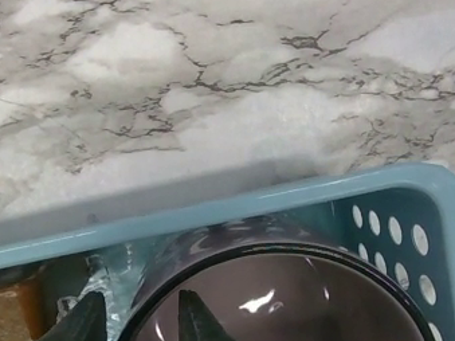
Input: How far is the blue basket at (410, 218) beyond where the jaws currently end, along the gripper axis?
Output: 0.017 meters
Input: Is the blue basket on the left or right of the gripper as seen in the photo?
Output: right
